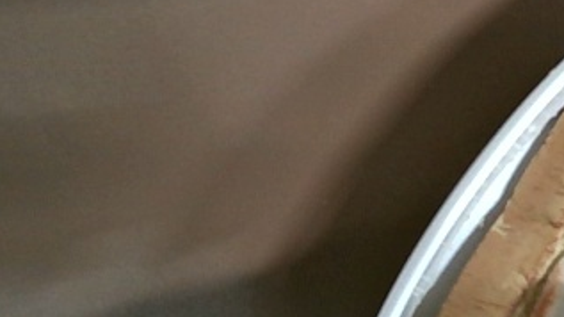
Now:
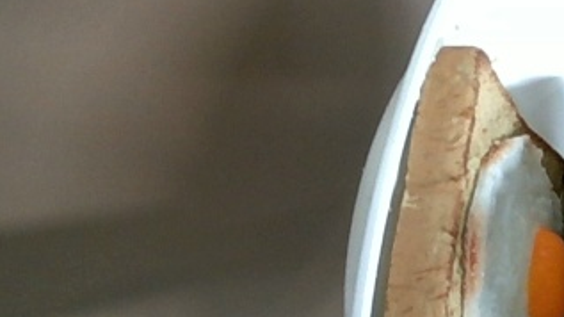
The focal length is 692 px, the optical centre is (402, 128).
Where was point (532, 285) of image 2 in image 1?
moved
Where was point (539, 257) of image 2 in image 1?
moved
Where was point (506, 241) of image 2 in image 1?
moved
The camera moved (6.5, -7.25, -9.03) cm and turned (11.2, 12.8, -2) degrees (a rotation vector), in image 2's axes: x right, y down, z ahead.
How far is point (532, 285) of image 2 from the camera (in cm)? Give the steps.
In image 1: it moved, so can't triangulate
Depth ≈ 18.6 cm
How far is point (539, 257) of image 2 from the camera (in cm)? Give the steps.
In image 1: it moved, so can't triangulate
Depth ≈ 18.8 cm
